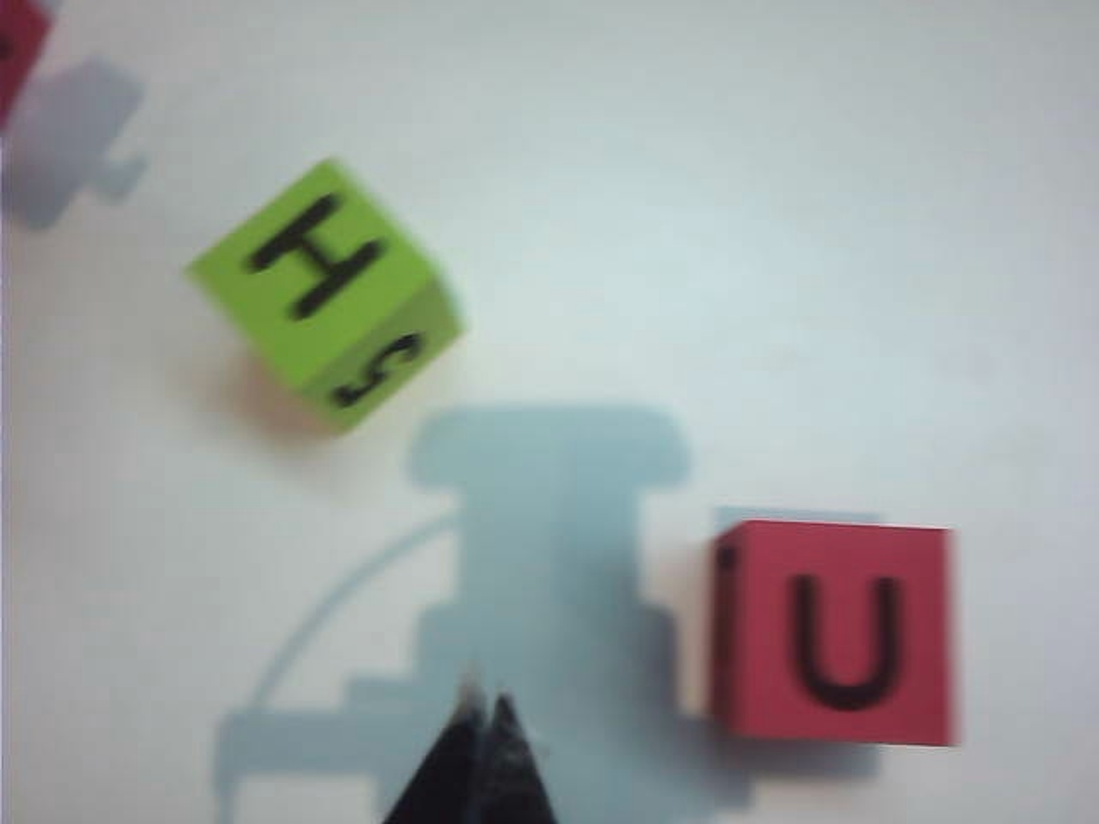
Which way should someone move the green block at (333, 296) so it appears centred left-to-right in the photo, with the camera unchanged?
Right
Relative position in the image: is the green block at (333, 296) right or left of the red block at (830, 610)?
Left
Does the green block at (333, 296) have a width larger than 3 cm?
Yes
